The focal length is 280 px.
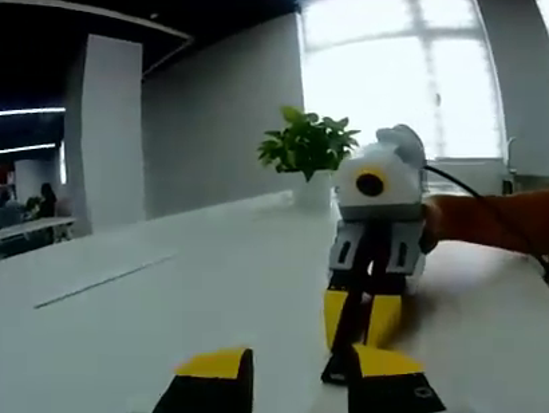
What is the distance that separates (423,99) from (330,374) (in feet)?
7.737

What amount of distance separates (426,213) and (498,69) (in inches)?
89.62

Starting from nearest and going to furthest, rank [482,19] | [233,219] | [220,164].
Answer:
[233,219]
[482,19]
[220,164]

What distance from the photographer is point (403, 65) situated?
1988mm

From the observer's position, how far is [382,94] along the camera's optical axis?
2131mm

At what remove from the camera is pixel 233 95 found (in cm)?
277.1

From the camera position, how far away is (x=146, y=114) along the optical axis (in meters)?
3.532

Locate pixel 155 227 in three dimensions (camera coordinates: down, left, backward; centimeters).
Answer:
(5.9, 35.2, -78.8)

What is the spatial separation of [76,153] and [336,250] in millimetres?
2724

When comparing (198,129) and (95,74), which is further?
(198,129)

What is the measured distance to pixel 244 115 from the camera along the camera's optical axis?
107.77 inches

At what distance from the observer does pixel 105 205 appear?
7.427 ft

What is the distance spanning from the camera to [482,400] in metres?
0.099

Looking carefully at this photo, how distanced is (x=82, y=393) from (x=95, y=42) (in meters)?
3.077

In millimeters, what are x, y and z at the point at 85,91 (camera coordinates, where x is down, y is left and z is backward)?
(-1067, 1768, -2041)

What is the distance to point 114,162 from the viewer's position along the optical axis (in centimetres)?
234.9

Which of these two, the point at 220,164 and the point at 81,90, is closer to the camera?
the point at 81,90

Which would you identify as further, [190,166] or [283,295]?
[190,166]

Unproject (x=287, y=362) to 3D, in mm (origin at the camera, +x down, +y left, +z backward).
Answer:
(109, -8, -178)

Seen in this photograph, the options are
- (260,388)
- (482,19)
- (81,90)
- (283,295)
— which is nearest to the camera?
(260,388)

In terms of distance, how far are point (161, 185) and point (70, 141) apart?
1457 millimetres

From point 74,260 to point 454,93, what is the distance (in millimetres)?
2499

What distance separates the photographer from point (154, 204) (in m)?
3.643
